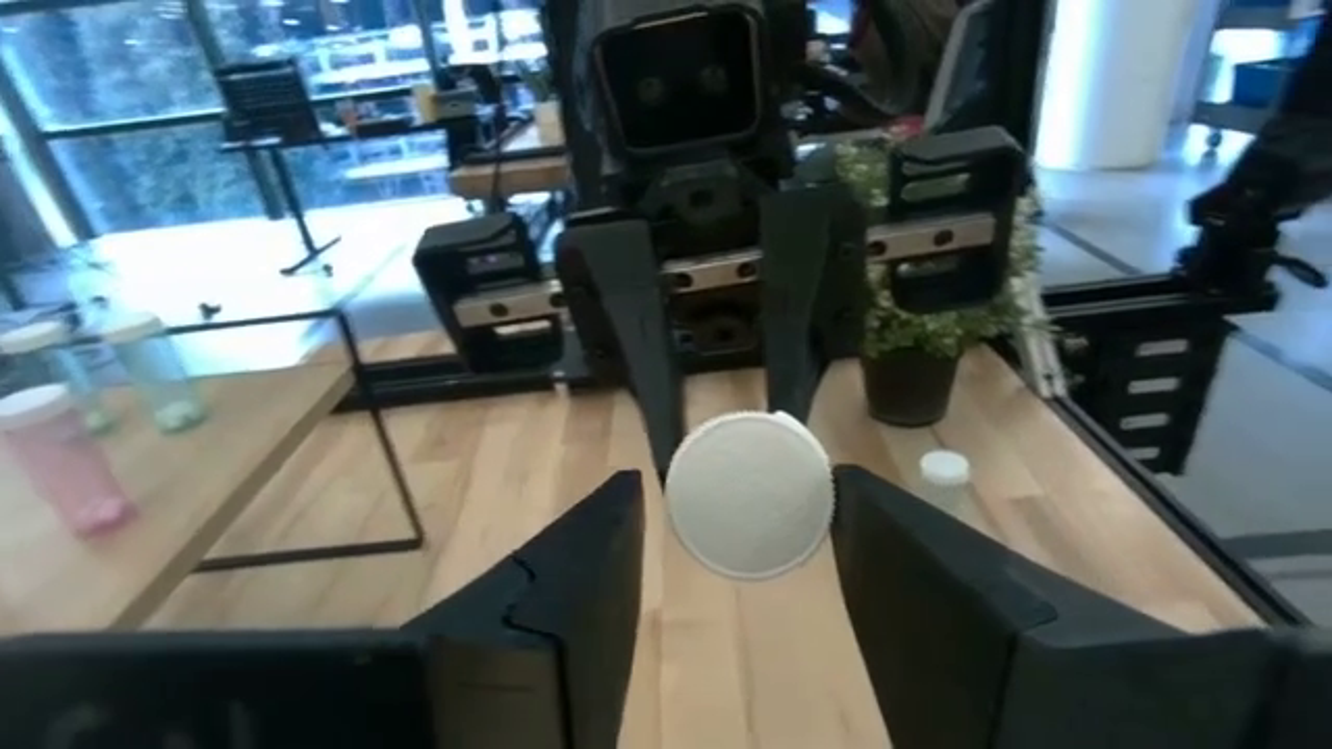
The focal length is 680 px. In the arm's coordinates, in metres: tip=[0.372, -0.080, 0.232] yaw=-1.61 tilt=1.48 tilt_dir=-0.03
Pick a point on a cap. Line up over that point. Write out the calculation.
Cap: at (748, 494)
Going straight down, the gripper lands at: (735, 498)
Error right in the image ≈ 0.001 m
Error up in the image ≈ -0.006 m
Image right, in the arm's axes = (cos(yaw), sin(yaw)) = (cos(-1.61), sin(-1.61)) = (-0.039, -0.999)
Image up, in the arm's axes = (-sin(yaw), cos(yaw)) = (0.999, -0.039)
Move = error right × image right + error up × image up = 0.001 × (-0.039, -0.999) + (-0.006) × (0.999, -0.039) = (-0.006, -0.001) m
Goal = tip + move = (0.372, -0.080) + (-0.006, -0.001) = (0.366, -0.081) m
Distance to move = √((-0.006)² + (-0.001)²) = 0.006 m
Lined up already (within 0.02 m)? 0.006 < 0.02, so yes
